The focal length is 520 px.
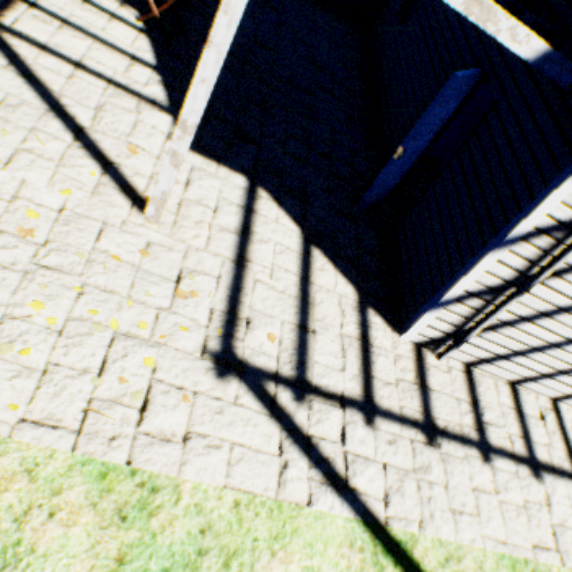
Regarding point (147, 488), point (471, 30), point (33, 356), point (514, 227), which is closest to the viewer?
point (147, 488)

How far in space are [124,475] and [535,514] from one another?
14.5ft

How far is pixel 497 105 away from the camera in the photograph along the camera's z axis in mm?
6288

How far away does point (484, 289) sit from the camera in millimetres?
5634

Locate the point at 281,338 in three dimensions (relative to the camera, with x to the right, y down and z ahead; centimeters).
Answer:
(-4, 56, 537)

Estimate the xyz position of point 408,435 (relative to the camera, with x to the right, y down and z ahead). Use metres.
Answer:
(1.30, 1.60, 5.28)

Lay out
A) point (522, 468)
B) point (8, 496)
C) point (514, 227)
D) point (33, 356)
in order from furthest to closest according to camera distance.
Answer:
point (522, 468)
point (514, 227)
point (33, 356)
point (8, 496)

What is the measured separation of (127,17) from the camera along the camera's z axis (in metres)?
8.11

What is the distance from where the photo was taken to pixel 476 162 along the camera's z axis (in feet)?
20.4

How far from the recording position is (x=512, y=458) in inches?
228

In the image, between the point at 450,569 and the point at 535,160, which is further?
the point at 535,160

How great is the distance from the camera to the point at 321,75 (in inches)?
403

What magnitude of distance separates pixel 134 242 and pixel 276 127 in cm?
367

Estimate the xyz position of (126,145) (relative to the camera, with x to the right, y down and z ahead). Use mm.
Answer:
(-1760, -1521, 6225)

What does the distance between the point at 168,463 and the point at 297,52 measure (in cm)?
861

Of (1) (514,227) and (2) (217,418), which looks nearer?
(2) (217,418)

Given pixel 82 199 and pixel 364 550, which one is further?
pixel 82 199

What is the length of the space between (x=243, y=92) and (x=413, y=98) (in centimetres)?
277

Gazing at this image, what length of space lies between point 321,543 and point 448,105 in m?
5.63

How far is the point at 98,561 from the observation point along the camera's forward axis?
10.9 ft

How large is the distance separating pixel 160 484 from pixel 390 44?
10.1 meters

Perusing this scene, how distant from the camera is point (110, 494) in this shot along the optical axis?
3630 millimetres

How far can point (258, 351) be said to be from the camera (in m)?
5.11
